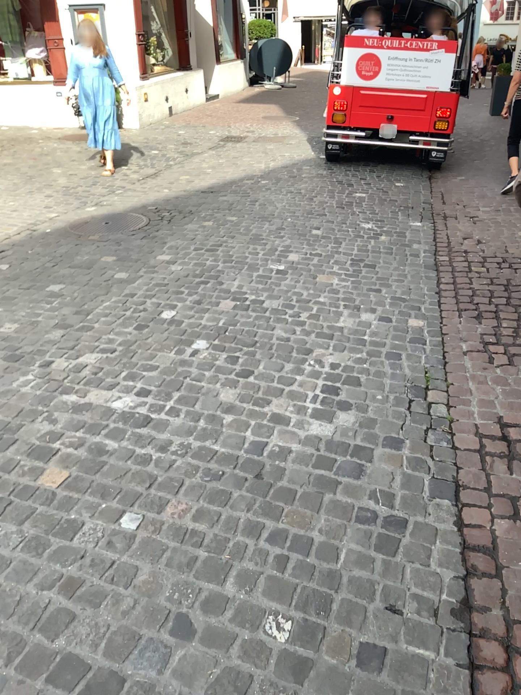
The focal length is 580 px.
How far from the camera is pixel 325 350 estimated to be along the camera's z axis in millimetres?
3086

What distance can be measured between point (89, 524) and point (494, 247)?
12.2 ft

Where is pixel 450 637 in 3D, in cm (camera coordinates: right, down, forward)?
(53, 83, 163)

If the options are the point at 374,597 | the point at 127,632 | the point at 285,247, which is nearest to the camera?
the point at 127,632

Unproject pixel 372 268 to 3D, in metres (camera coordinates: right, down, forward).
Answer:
(0.80, -0.51, 4.13)

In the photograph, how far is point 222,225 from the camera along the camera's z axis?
492cm

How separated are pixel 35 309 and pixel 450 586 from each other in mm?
2790

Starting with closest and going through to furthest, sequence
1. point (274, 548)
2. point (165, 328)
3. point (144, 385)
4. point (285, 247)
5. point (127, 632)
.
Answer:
point (127, 632)
point (274, 548)
point (144, 385)
point (165, 328)
point (285, 247)

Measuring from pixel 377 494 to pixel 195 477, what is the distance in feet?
2.22

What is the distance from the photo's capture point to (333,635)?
162cm

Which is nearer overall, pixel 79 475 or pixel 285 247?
pixel 79 475

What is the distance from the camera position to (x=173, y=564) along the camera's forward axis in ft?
6.01

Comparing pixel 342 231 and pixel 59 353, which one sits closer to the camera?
pixel 59 353

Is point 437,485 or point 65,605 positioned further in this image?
point 437,485

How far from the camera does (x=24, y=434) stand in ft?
7.94

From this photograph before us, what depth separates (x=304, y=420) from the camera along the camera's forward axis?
99.5 inches

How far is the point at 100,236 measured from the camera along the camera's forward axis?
15.8ft

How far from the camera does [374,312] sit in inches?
139

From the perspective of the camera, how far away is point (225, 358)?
2982 mm

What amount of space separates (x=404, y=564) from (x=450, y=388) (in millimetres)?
1149

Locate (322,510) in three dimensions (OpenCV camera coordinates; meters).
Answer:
(0.22, 0.60, 2.05)

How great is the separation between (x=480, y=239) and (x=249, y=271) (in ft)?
6.46

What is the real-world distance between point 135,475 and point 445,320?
208 centimetres
